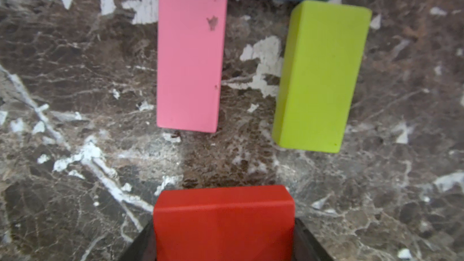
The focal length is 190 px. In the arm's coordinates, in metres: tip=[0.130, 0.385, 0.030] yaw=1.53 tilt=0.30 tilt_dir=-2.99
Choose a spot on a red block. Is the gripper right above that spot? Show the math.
Red block: pixel (224, 227)
Going straight down, the gripper lands at: (225, 229)
Error right in the picture ≈ 0.001 m
Error up in the picture ≈ 0.007 m
Picture right, in the arm's axes = (cos(yaw), sin(yaw)) = (cos(1.53), sin(1.53)) = (0.041, 0.999)
Picture up, in the arm's axes = (-sin(yaw), cos(yaw)) = (-0.999, 0.041)
Move = error right × picture right + error up × picture up = 0.001 × (0.041, 0.999) + 0.007 × (-0.999, 0.041) = (-0.007, 0.001) m
Target = tip + move = (0.130, 0.385) + (-0.007, 0.001) = (0.123, 0.386) m
Distance to move = √((-0.007)² + 0.001²) = 0.007 m
Lined up (within 0.02 m)? 0.007 < 0.02, so yes
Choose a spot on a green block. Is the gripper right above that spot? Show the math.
Green block: pixel (328, 27)
Going straight down, the gripper lands at: (225, 229)
Error right in the picture ≈ 0.042 m
Error up in the picture ≈ 0.088 m
Picture right, in the arm's axes = (cos(yaw), sin(yaw)) = (cos(1.53), sin(1.53)) = (0.041, 0.999)
Picture up, in the arm's axes = (-sin(yaw), cos(yaw)) = (-0.999, 0.041)
Move = error right × picture right + error up × picture up = 0.042 × (0.041, 0.999) + 0.088 × (-0.999, 0.041) = (-0.086, 0.046) m
Target = tip + move = (0.130, 0.385) + (-0.086, 0.046) = (0.044, 0.431) m
Distance to move = √((-0.086)² + 0.046²) = 0.098 m
Lined up (within 0.02 m)? 0.098 ≥ 0.02, so no
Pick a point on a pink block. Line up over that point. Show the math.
Pink block: pixel (192, 1)
Going straight down, the gripper lands at: (225, 229)
Error right in the picture ≈ -0.015 m
Error up in the picture ≈ 0.097 m
Picture right, in the arm's axes = (cos(yaw), sin(yaw)) = (cos(1.53), sin(1.53)) = (0.041, 0.999)
Picture up, in the arm's axes = (-sin(yaw), cos(yaw)) = (-0.999, 0.041)
Move = error right × picture right + error up × picture up = -0.015 × (0.041, 0.999) + 0.097 × (-0.999, 0.041) = (-0.098, -0.011) m
Target = tip + move = (0.130, 0.385) + (-0.098, -0.011) = (0.032, 0.374) m
Distance to move = √((-0.098)² + (-0.011)²) = 0.099 m
Lined up already (within 0.02 m)? 0.099 ≥ 0.02, so no
